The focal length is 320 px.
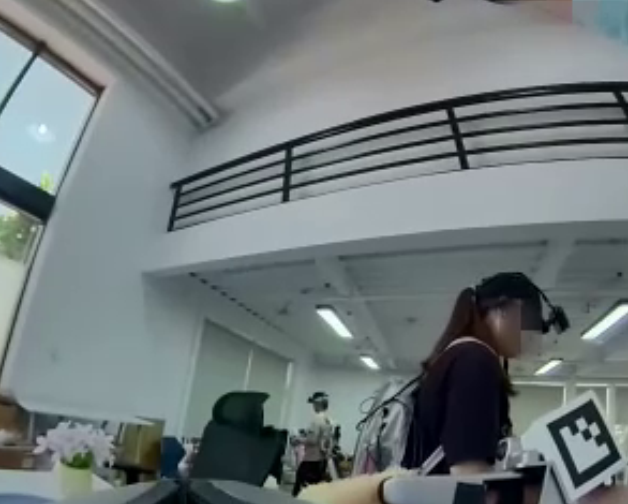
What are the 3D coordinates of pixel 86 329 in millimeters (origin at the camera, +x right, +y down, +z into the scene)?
(-2095, 682, 2461)

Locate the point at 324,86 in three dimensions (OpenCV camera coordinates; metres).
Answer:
(0.207, -1.862, 3.772)

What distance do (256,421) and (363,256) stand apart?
2360 mm

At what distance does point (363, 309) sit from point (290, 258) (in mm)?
1790

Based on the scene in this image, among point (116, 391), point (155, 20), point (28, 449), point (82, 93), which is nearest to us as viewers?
point (28, 449)

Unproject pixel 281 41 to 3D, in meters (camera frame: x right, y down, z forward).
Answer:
(-0.234, -2.771, 4.162)

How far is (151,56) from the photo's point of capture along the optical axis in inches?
133.65

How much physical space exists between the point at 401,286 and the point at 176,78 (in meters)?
3.64

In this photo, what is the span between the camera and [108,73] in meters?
3.24

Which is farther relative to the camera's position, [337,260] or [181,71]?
[181,71]

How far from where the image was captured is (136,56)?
337.6 cm

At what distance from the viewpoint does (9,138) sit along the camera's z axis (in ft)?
7.33

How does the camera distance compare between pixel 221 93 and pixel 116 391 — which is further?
pixel 221 93

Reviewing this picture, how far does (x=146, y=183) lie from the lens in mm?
3545

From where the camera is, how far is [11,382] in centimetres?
165.9

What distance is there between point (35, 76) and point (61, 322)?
282.7cm

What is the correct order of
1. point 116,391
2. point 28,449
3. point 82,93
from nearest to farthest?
point 28,449, point 116,391, point 82,93

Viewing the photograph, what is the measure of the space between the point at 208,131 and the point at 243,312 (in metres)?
2.74

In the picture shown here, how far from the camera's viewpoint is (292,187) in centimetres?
314.6

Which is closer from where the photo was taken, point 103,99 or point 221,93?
point 103,99

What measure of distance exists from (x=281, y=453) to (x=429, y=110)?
114.50 inches

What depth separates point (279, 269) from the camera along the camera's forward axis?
3.67 metres

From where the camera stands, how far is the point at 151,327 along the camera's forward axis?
323.2 centimetres
